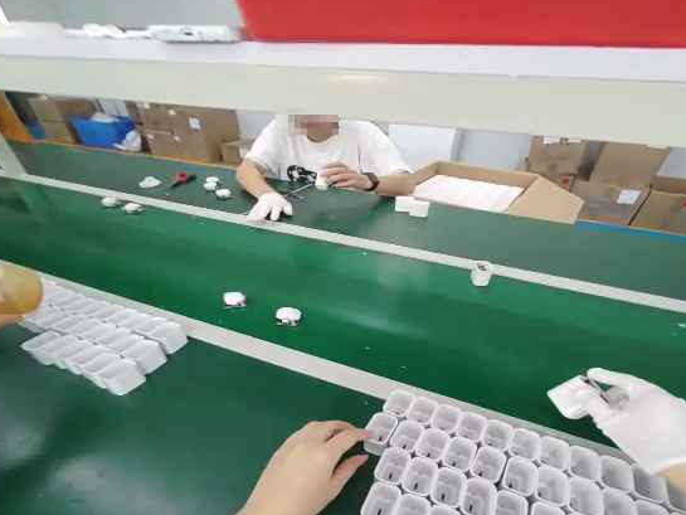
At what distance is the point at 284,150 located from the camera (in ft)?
4.439

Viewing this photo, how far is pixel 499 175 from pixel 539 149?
1.456 m

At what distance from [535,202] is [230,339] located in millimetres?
1152

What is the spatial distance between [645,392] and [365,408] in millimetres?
295

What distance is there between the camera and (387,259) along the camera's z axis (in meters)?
0.846

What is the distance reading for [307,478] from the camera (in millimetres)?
301

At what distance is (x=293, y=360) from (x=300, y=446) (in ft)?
0.675

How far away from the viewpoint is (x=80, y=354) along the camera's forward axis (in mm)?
529

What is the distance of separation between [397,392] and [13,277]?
0.451 metres

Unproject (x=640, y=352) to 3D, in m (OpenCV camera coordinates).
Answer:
(0.490, 0.206, 0.615)

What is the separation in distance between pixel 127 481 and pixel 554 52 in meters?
0.713

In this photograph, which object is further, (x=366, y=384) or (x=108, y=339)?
(x=108, y=339)

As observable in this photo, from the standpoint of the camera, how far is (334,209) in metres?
1.188

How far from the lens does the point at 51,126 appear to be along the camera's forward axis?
6.081 metres

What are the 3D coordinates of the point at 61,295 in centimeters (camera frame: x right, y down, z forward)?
(-46.3, 8.7, 67.2)

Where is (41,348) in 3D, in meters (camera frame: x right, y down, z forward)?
(-0.417, 0.168, 0.549)

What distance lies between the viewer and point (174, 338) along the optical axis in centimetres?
57.7

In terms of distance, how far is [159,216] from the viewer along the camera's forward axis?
45.33 inches

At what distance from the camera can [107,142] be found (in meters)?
5.619
